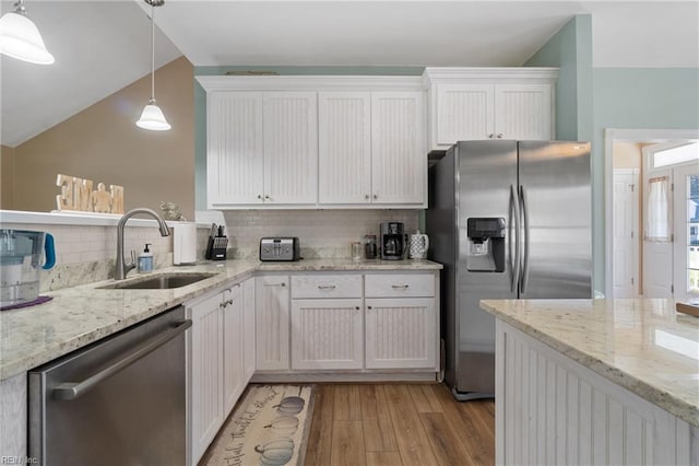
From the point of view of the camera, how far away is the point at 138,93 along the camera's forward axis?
4.51m

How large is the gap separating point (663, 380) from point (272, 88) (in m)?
2.89

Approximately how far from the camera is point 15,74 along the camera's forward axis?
137 inches

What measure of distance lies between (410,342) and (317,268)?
0.88 m

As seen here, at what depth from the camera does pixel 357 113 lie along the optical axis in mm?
2809

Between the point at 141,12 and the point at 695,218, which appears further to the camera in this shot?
the point at 695,218

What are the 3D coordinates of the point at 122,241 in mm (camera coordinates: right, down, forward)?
(-1146, 41, 1707)

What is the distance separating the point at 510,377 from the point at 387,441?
1.09 metres

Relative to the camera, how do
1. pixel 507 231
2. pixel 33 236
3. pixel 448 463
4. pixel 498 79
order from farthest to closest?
pixel 498 79 → pixel 507 231 → pixel 448 463 → pixel 33 236

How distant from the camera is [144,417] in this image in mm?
1089

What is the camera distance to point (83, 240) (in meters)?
1.62

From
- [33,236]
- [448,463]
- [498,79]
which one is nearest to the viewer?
[33,236]

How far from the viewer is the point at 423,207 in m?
2.82

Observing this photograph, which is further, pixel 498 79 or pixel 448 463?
pixel 498 79

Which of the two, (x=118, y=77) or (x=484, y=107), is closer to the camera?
(x=484, y=107)

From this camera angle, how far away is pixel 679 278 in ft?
14.6

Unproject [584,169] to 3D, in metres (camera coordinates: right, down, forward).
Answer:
(1.58, -0.43, 2.27)

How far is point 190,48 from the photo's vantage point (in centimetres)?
278

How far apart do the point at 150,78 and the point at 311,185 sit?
328 centimetres

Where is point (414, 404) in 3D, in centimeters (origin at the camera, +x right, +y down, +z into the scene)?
(43, 114, 225)

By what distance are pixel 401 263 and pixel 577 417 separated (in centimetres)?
190

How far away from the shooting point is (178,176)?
4.44 metres

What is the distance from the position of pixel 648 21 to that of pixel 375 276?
2767 millimetres
